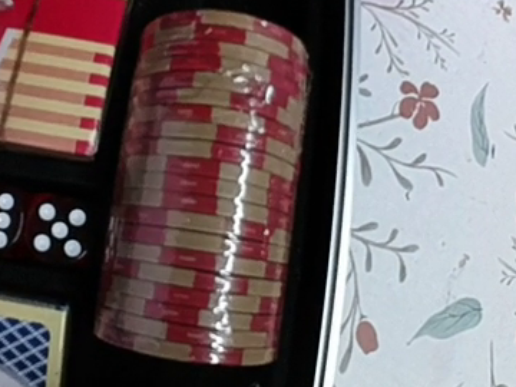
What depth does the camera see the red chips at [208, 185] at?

Approx. 9 centimeters

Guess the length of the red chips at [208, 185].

Approx. 7 centimeters

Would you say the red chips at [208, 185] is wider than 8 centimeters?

No

